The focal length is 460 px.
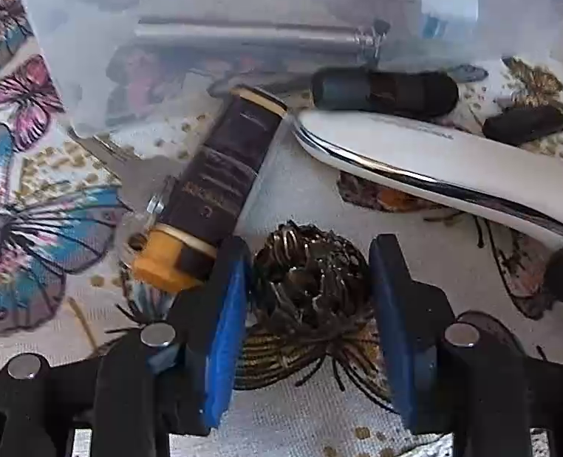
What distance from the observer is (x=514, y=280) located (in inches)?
5.18

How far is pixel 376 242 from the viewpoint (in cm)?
11.6

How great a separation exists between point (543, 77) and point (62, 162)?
0.732ft

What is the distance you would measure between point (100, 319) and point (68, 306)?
0.038 feet

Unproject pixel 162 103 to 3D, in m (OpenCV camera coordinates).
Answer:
(-0.045, -0.045, 0.160)

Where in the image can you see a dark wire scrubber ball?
(302, 287)

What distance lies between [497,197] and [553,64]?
0.132 metres

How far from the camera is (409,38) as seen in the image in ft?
0.554

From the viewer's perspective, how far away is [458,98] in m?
0.177

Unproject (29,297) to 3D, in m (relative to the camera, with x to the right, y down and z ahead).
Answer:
(-0.078, 0.025, 0.125)

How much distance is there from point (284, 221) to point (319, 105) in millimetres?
41

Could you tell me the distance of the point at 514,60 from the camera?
197mm

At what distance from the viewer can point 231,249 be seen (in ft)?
0.373

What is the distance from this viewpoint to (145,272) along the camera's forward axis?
12.1 centimetres

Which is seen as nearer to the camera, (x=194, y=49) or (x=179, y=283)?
(x=179, y=283)

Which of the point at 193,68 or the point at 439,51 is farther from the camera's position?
the point at 439,51

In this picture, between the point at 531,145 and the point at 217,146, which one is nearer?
the point at 217,146

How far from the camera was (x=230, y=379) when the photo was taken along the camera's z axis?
91mm
